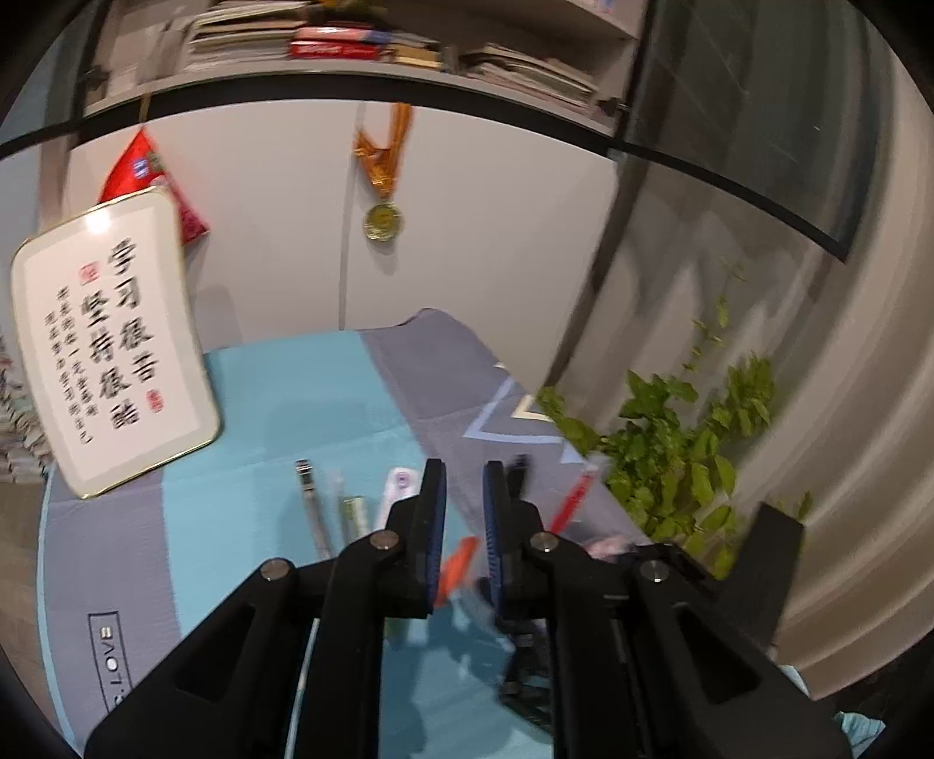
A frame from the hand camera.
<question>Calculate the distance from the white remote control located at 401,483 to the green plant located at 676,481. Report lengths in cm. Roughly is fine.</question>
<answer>52 centimetres.</answer>
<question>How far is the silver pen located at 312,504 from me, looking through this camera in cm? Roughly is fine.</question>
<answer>26 centimetres.</answer>
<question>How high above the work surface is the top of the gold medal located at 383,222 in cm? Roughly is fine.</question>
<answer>30 centimetres.</answer>
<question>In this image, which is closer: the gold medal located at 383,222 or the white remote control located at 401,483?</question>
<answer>The white remote control.</answer>
